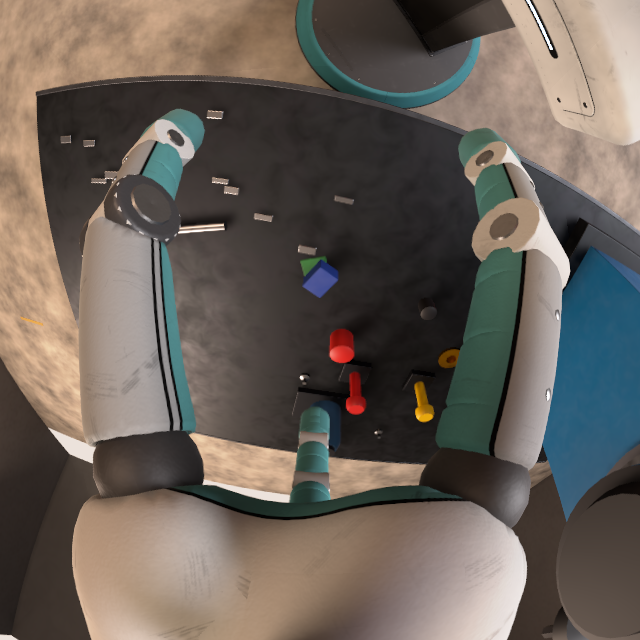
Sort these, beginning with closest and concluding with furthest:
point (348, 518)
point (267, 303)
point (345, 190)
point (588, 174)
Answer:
point (348, 518) < point (345, 190) < point (267, 303) < point (588, 174)

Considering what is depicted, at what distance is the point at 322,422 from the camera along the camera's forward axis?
18.7 centimetres

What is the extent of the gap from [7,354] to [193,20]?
341.1 centimetres

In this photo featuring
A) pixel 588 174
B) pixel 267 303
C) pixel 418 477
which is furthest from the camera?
pixel 418 477

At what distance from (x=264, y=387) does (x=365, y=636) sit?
0.893 meters

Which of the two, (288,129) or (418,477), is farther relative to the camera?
(418,477)

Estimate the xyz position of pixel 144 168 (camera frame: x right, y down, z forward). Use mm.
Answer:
(-40, -35, 61)

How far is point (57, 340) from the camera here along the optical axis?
197.8 cm

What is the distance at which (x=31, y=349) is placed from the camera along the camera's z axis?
82.40 inches

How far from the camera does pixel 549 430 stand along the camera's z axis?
555 millimetres

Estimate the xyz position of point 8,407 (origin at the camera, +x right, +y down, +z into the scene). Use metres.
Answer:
(-3.568, 1.002, 2.375)

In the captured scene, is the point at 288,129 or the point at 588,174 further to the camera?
the point at 588,174

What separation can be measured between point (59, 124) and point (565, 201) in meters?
1.047

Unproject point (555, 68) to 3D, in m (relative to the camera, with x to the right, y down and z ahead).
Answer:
(0.140, -0.149, 0.113)

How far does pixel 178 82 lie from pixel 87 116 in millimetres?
212

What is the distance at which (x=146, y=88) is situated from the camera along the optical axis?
15.92 inches

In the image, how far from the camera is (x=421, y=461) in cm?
116.4

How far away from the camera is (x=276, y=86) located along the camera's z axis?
1.364ft

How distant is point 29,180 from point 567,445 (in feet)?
8.117

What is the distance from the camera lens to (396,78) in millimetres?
772

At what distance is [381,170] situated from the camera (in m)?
0.504

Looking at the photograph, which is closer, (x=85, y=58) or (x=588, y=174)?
(x=85, y=58)

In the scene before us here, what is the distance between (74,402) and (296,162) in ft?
11.152
